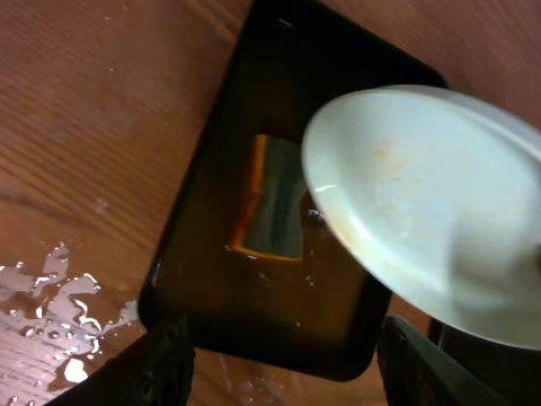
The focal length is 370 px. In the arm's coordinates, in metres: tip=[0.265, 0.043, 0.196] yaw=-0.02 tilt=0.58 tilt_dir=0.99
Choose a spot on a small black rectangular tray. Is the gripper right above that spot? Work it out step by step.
Small black rectangular tray: at (278, 315)
Spot straight below the gripper: (197, 251)
Offset right in the image ≈ 0.068 m
Offset up in the image ≈ -0.055 m
Image right, in the arm's axes = (cos(yaw), sin(yaw)) = (cos(-0.02), sin(-0.02)) = (1.000, -0.020)
Image up, in the arm's axes = (-sin(yaw), cos(yaw)) = (0.020, 1.000)
Move = offset right × image right + offset up × image up = 0.068 × (1.000, -0.020) + (-0.055) × (0.020, 1.000) = (0.067, -0.056) m
New position = tip + move = (0.265, 0.043) + (0.067, -0.056) = (0.332, -0.013) m
Length of the move = √(0.067² + (-0.056)²) = 0.087 m
Lined up (within 0.02 m)? 0.087 ≥ 0.02, so no
